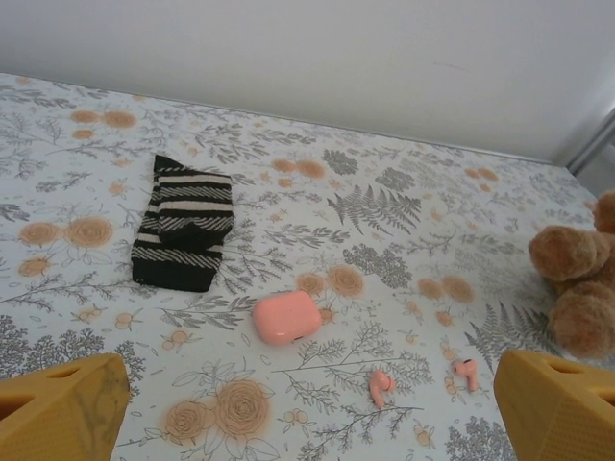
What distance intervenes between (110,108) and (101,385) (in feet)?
1.705

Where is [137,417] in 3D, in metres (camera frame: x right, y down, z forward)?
(-0.118, 0.133, 0.267)

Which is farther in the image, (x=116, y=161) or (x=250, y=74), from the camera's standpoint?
(x=250, y=74)

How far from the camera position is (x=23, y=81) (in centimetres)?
49.8

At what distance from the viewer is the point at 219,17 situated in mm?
549

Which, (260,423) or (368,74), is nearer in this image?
(260,423)

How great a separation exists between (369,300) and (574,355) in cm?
22.3

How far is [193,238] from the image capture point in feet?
1.243

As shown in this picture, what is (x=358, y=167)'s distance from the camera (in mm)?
581

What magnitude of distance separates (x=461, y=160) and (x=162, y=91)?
1.764 feet

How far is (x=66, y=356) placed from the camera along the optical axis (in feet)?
0.923

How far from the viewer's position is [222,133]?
54.3cm

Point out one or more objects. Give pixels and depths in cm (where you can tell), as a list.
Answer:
- brown teddy (577, 279)
- black-and-white striped sock (184, 221): 39.3 cm

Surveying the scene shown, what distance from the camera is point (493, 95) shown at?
2.380ft

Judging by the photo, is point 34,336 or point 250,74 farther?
point 250,74

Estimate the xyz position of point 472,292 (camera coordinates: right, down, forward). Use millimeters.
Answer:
(204, 75, 455)

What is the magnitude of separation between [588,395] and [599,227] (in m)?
0.553

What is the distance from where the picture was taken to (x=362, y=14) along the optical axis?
1.902ft
